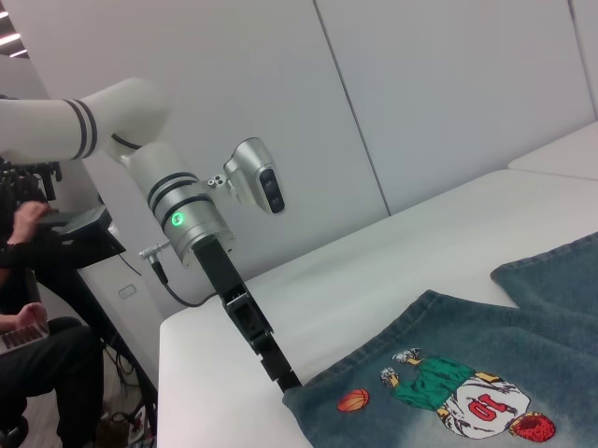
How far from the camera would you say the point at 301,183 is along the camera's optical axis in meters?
0.91

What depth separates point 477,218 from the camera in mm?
774

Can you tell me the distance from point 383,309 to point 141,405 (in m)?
1.35

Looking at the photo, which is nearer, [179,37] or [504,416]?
[504,416]

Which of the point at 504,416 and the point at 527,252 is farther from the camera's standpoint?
the point at 527,252

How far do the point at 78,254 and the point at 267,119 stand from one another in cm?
84.4

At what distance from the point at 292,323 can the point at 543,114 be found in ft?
1.92

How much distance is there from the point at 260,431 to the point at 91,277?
1122 mm

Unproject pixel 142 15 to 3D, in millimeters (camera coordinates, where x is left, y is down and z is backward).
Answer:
(228, -295, -801)

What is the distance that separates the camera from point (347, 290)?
28.14 inches

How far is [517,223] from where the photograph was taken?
0.71m

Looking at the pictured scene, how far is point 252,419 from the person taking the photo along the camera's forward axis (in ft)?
1.70

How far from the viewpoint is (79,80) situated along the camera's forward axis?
0.81 meters

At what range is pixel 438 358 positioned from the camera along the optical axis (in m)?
0.49

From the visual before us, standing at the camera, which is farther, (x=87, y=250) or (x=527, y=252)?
(x=87, y=250)

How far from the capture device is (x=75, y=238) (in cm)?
146.7

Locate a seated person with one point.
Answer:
(33, 327)

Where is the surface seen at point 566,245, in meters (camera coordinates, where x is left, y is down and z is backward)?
(-0.272, 0.021, -0.595)
